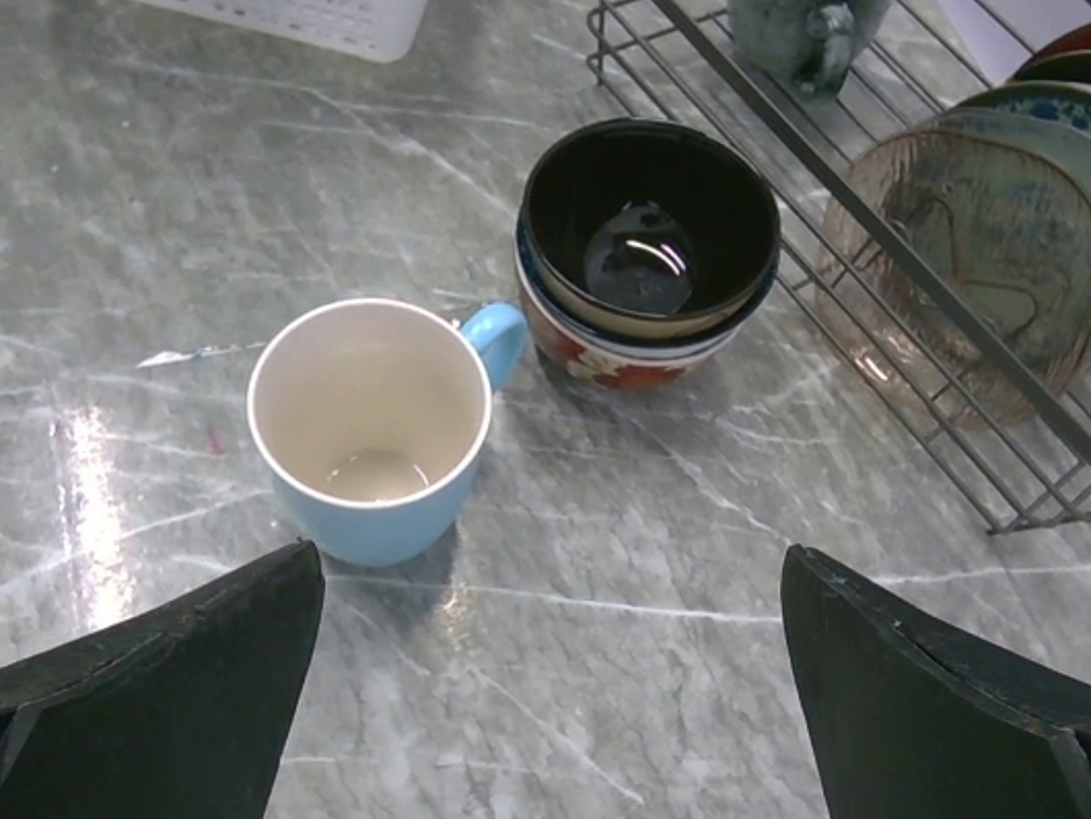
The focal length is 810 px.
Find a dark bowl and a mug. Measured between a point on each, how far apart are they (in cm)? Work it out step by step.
Dark bowl: pixel (649, 223), depth ≈ 39.5 cm
Mug: pixel (369, 392), depth ≈ 33.1 cm
Gap across the image ≈ 14.9 cm
Depth gap = 39.5 − 33.1 = 6.4 cm
Straight-line distance = √(gap across the image² + depth gap²) = √(14.9² + 6.4²) = 16.2 cm
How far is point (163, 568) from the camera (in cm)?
34.1
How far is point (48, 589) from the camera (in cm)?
32.8
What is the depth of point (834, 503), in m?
0.423
